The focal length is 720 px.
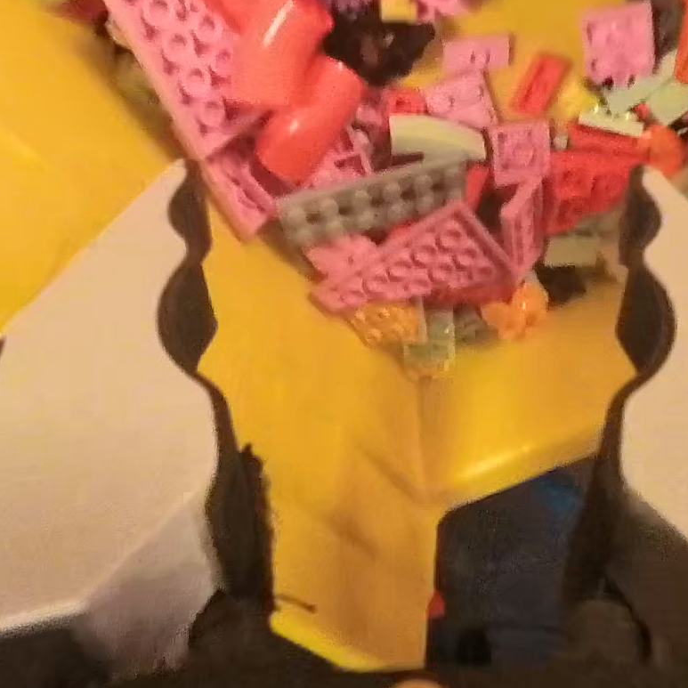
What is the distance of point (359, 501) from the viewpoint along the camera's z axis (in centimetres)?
19.6

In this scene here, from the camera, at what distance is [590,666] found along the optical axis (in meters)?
0.06

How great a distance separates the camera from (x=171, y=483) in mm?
76

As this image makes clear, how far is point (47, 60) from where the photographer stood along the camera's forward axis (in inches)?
5.77

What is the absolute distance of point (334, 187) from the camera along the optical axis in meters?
0.17

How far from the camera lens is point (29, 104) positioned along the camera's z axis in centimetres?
13.9

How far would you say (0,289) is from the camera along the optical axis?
12.2cm
